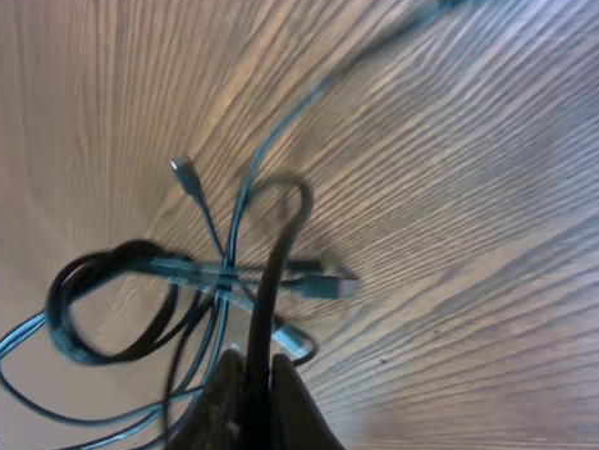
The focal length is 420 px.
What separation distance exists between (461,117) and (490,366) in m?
0.149

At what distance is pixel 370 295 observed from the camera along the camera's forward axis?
0.275 metres

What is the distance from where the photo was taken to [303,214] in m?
0.269

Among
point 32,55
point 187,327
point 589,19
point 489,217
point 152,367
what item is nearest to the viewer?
point 589,19

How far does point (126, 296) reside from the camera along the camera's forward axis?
0.588 m

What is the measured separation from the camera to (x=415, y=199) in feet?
0.705

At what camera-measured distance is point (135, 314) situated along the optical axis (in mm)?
604

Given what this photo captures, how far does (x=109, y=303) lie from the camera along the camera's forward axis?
0.658m

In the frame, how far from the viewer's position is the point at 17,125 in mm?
480

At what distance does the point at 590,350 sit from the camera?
20.6 centimetres

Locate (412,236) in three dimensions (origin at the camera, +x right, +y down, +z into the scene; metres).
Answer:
(0.060, 0.006, 0.228)

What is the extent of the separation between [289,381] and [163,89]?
25.7 centimetres

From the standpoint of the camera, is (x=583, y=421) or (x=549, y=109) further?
(x=583, y=421)

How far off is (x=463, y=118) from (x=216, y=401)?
156 mm

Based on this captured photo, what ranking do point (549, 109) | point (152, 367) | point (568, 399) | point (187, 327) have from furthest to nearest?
point (152, 367), point (187, 327), point (568, 399), point (549, 109)

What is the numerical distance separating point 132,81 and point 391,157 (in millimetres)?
203

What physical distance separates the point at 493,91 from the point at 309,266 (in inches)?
6.53

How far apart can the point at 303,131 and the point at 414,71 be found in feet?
0.232

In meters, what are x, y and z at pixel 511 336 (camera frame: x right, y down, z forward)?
(0.111, 0.059, 0.227)

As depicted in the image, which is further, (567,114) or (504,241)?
(504,241)

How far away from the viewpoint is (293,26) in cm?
19.9

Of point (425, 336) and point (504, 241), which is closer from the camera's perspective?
point (504, 241)

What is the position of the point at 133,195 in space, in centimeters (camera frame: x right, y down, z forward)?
(-16.2, -2.9, 39.3)
